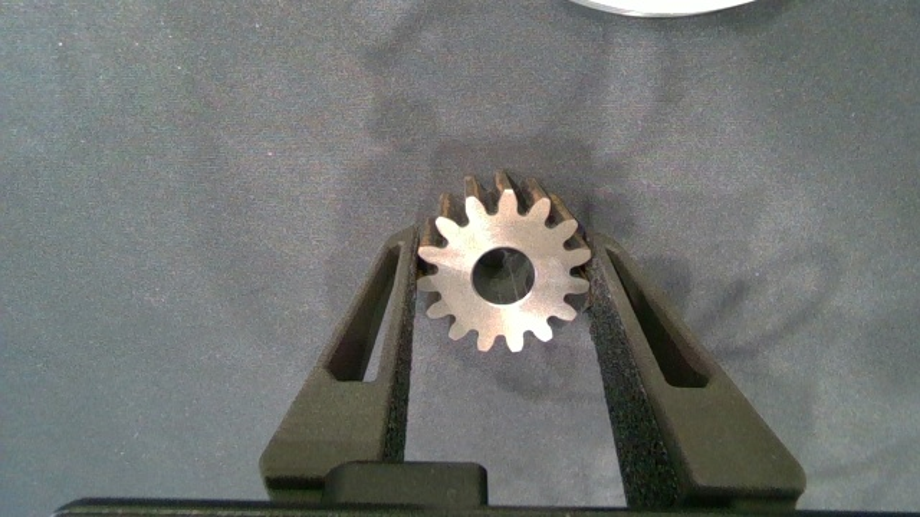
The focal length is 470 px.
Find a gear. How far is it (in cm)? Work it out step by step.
Location: (499, 237)
Endpoints: (426, 262), (585, 262)
Size in the image = 585 − 426 = 159 px
True size ≈ 3.8 cm
Depth = focal length × true size ÷ size in the image = 470 × 3.8 ÷ 159 = 11.2 cm
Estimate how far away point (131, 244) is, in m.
0.132
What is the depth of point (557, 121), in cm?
12.2
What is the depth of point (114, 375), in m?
0.149
